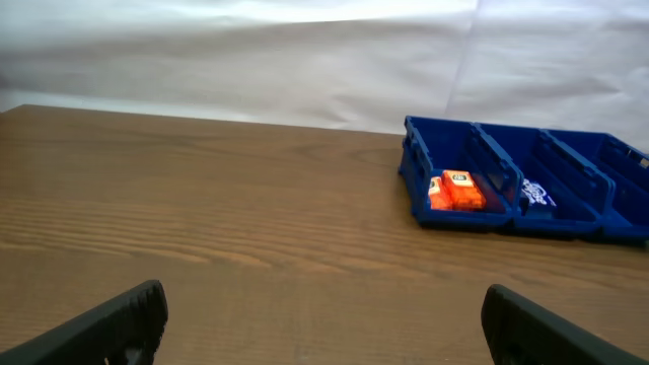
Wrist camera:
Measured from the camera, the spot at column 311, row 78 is 573 millimetres away.
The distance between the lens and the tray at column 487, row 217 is 365 millimetres.
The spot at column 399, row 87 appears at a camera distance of 573 millimetres.
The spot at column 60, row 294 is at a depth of 283 millimetres.
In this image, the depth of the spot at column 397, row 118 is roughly 605 millimetres.
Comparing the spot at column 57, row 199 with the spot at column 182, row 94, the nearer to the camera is the spot at column 57, row 199.
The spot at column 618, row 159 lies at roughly 446 millimetres from the camera.
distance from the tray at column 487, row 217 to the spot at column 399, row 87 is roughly 296 millimetres
